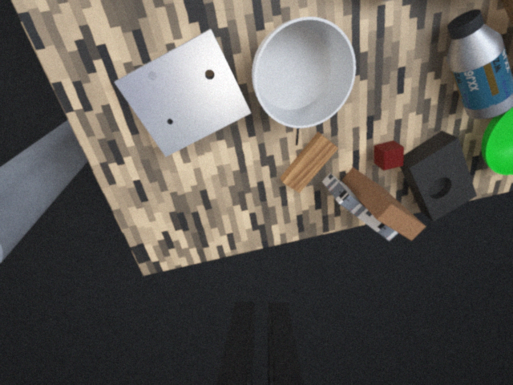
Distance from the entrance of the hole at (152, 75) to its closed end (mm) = 3 mm
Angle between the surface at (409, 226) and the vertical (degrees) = 90°
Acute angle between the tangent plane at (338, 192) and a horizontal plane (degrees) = 90°
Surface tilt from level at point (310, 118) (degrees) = 86°
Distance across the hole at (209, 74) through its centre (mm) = 10 mm
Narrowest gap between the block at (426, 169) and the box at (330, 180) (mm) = 56 mm
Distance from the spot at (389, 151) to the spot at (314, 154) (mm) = 94 mm
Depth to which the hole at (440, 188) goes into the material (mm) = 11 mm
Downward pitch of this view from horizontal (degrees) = 60°
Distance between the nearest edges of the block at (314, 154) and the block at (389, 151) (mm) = 56 mm
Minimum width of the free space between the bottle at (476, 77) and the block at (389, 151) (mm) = 86 mm
